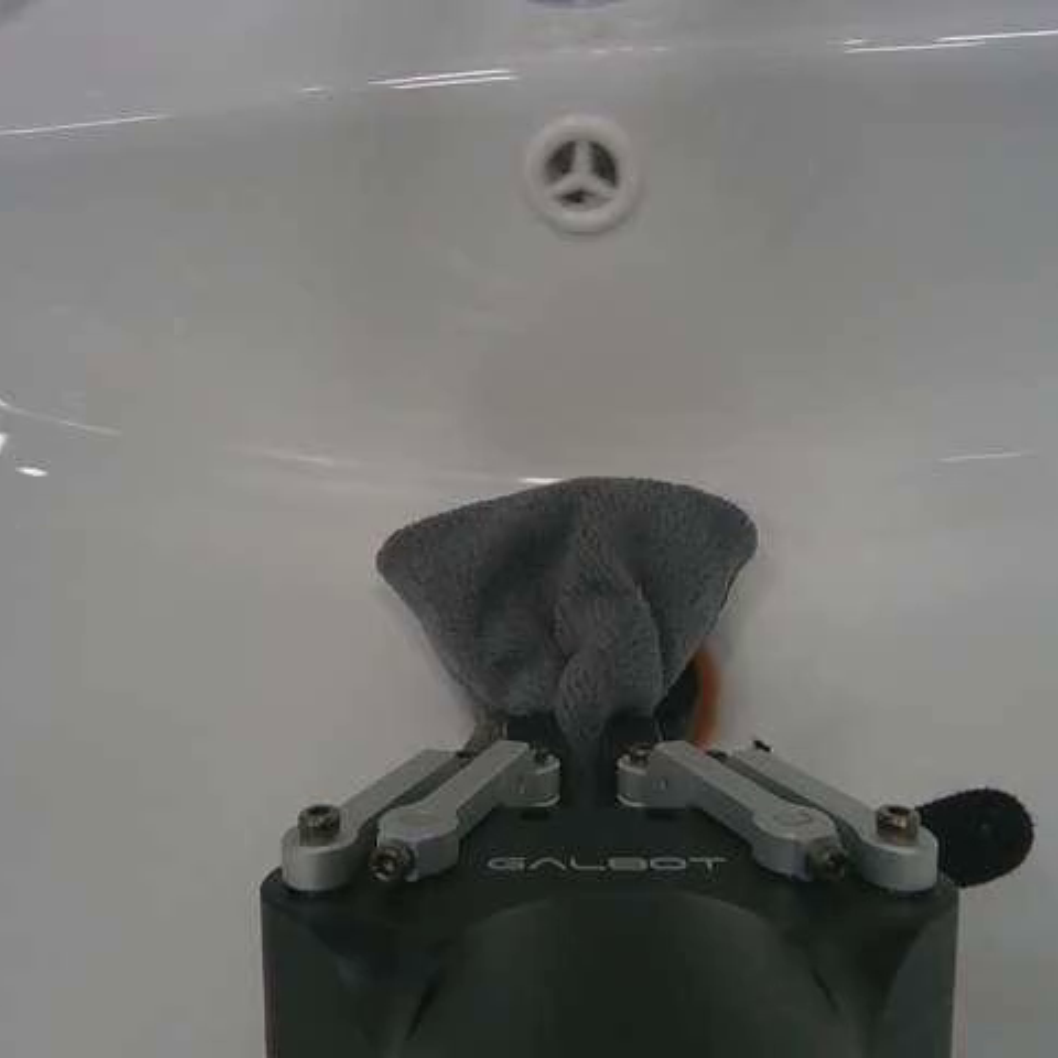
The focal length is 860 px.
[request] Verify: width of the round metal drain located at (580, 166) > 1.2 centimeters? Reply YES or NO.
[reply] YES.
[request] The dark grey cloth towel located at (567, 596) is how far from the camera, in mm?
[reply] Close to 192 millimeters.
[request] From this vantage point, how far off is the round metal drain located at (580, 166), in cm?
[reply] Looks like 21.2 centimeters.
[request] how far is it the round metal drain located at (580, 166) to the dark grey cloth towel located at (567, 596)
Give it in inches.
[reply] Best guess: 4.2 inches.
